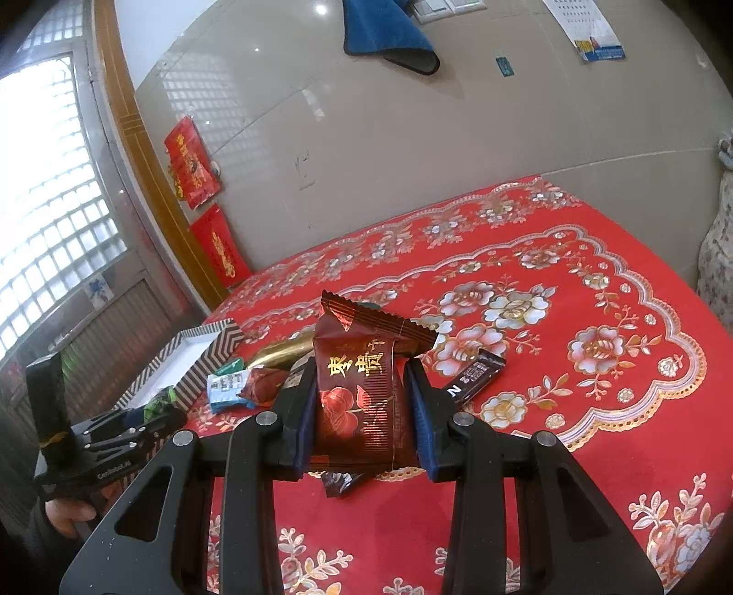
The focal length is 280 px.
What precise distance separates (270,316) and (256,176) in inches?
17.29

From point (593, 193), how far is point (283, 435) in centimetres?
75.9

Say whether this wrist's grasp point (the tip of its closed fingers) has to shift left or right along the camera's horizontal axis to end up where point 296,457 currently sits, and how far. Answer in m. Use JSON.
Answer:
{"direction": "left", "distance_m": 0.019}

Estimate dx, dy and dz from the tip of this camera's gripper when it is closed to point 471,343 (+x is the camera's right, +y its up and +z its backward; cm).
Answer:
(8.7, 0.1, -8.7)

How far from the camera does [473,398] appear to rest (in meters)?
0.17

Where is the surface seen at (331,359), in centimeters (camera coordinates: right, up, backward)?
(-1.2, -2.3, -10.4)

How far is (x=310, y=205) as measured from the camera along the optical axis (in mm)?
684

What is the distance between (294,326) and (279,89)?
0.58 meters

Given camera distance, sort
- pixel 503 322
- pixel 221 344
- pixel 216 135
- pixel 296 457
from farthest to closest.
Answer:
pixel 216 135 → pixel 221 344 → pixel 503 322 → pixel 296 457

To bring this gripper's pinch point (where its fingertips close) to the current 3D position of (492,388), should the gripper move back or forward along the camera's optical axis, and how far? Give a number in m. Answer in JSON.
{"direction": "forward", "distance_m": 0.040}

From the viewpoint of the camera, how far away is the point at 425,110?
1.643 feet

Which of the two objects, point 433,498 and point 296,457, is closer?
point 296,457

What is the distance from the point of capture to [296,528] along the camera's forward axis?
13.3 cm

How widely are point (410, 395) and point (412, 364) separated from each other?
0.048ft

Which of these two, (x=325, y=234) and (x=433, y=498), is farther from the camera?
(x=325, y=234)

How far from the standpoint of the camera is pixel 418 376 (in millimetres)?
102

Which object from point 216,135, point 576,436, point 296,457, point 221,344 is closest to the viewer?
point 296,457

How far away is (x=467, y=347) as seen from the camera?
0.702 feet

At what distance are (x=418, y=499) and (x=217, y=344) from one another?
34.9cm

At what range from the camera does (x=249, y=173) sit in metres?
0.67

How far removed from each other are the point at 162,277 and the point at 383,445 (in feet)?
3.00

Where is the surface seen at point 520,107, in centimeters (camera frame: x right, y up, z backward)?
(34.0, 41.5, -43.6)

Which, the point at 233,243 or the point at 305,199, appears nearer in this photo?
the point at 305,199

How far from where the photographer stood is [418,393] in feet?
0.31

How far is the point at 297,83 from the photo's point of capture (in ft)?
1.69

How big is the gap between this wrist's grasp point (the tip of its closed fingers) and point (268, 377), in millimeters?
151

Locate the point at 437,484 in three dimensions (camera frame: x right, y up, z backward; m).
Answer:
(0.042, -0.106, -0.131)
